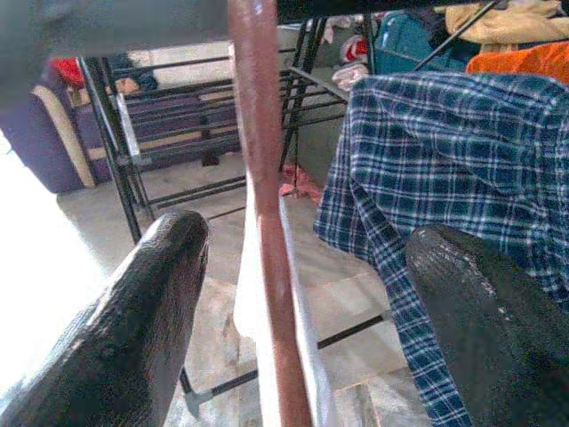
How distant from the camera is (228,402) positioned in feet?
2.596

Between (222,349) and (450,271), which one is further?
(222,349)

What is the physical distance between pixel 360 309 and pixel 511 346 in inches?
36.90

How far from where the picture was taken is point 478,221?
0.246 m

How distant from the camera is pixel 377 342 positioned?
88.1 cm

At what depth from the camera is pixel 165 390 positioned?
7.2 cm

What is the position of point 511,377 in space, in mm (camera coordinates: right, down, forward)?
(38, 28, 62)

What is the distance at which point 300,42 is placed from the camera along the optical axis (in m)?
0.948

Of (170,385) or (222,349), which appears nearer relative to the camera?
(170,385)

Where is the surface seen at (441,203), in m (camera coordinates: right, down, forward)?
(0.112, -0.007, 0.263)

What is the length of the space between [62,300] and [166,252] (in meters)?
1.131

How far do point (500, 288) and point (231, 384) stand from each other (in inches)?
33.66

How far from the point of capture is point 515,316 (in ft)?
0.205

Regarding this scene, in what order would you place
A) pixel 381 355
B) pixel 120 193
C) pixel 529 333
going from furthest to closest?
1. pixel 381 355
2. pixel 120 193
3. pixel 529 333

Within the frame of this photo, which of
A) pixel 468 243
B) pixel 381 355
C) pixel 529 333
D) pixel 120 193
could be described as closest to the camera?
pixel 529 333

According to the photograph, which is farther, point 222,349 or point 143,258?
point 222,349

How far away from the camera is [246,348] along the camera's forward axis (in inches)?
34.90

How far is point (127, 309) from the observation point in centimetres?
6.1

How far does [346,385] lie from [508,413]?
82.8 cm

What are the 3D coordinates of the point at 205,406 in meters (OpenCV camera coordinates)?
(-0.179, 0.426, 0.784)

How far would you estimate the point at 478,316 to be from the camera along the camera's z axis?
0.069 metres

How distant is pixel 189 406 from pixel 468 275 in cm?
84.3

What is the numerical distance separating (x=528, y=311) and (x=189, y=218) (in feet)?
0.245
